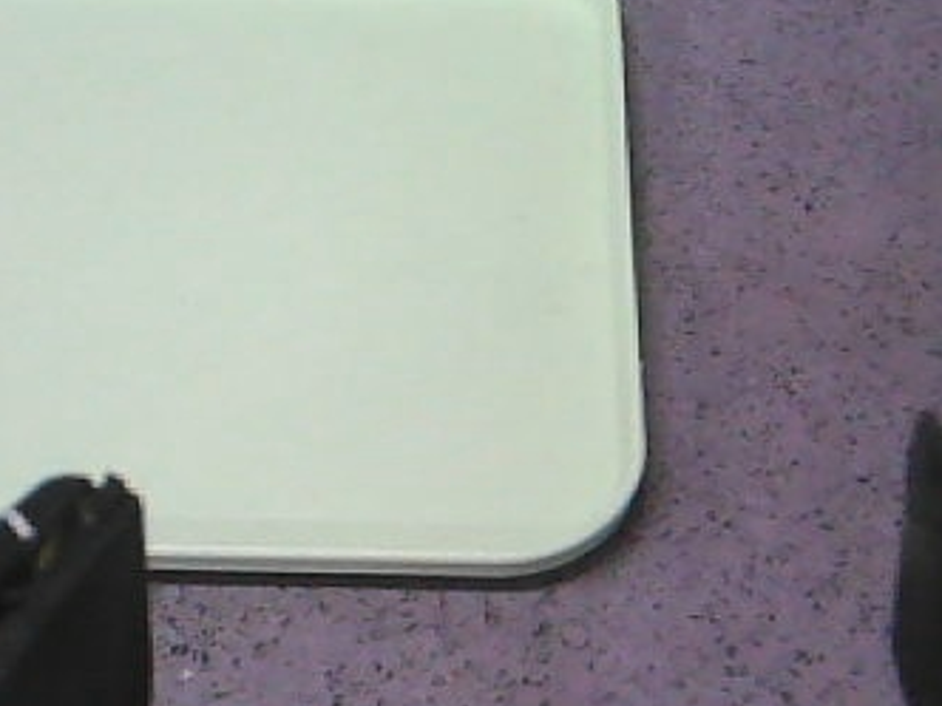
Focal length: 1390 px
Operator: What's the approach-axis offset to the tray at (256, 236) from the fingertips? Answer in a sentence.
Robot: Counting only the direction the gripper points, the tray at (256, 236) is ahead of the jaw tips by 283 mm.
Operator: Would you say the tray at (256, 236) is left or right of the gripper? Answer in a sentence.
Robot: In the photo, the tray at (256, 236) is found to the left of the gripper.
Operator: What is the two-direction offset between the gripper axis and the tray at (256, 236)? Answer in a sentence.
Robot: The sideways and vertical offset from the gripper's axis to the tray at (256, 236) is 73 mm left and 89 mm down.
